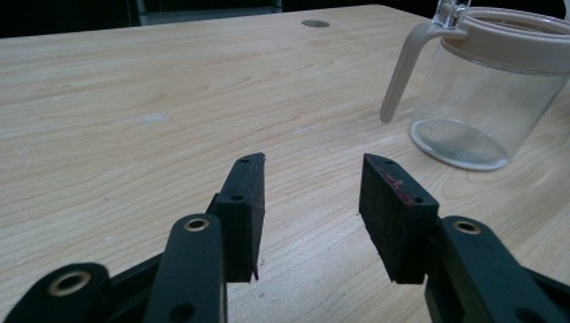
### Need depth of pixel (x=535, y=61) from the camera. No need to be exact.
roughly 0.16 m

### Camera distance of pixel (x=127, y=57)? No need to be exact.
roughly 0.34 m

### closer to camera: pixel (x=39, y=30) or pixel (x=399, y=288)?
pixel (x=399, y=288)

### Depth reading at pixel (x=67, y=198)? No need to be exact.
roughly 0.17 m

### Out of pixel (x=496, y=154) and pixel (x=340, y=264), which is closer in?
pixel (x=340, y=264)

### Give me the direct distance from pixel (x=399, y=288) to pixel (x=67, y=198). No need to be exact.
roughly 0.19 m

